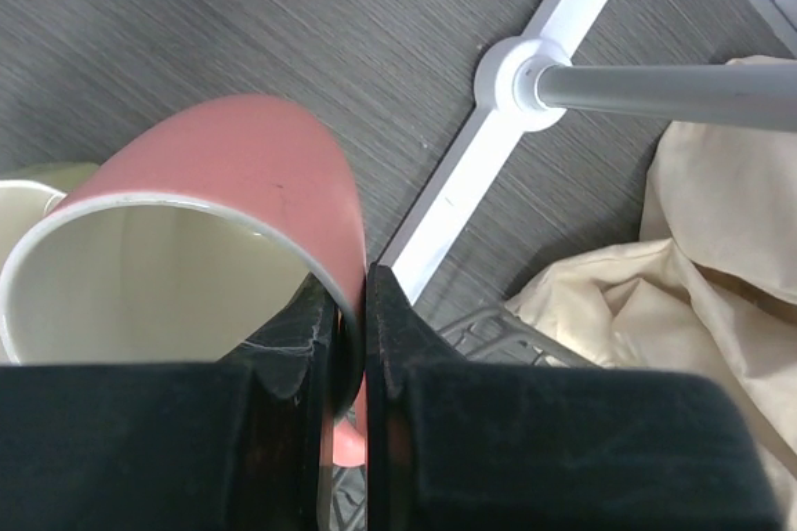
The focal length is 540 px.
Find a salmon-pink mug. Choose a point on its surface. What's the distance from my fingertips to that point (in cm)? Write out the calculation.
Where the fingertips would meet: at (346, 275), depth ≈ 14.9 cm
Salmon-pink mug: at (199, 228), depth ≈ 17.7 cm
Ahead = object depth - fingertip depth = 17.7 - 14.9 = 2.8 cm
Right of the fingertips ≈ -4.9 cm
Down from the fingertips ≈ -1.2 cm
Total distance = sqrt(ahead^2 + right^2 + down^2) = sqrt(2.8^2 + (-4.9)^2 + (-1.2)^2) = 5.8 cm
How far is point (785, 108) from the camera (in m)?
0.18
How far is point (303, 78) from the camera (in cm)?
32.6
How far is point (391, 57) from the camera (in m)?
0.34
